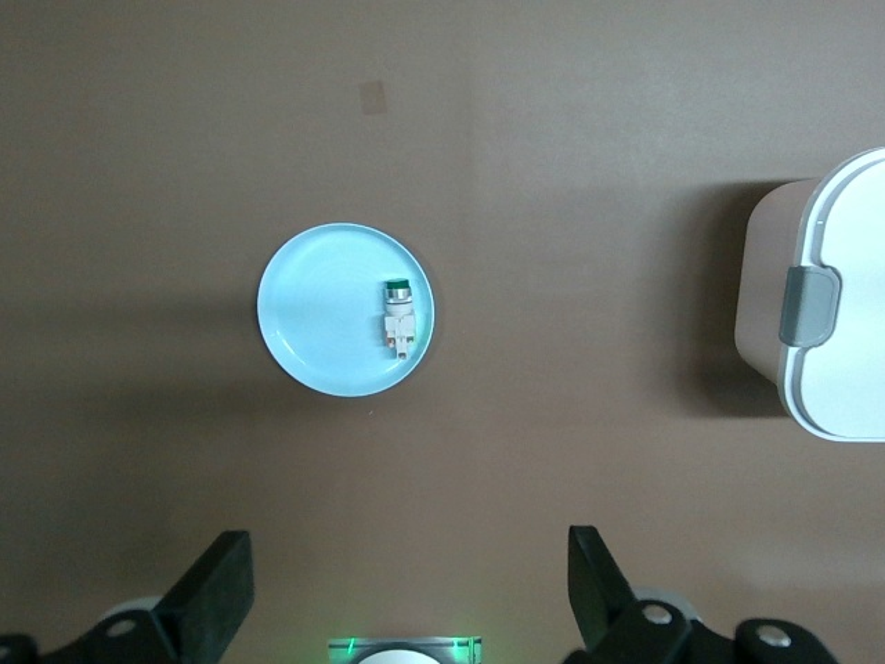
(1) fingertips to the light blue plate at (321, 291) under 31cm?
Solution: no
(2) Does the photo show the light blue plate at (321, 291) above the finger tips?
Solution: yes
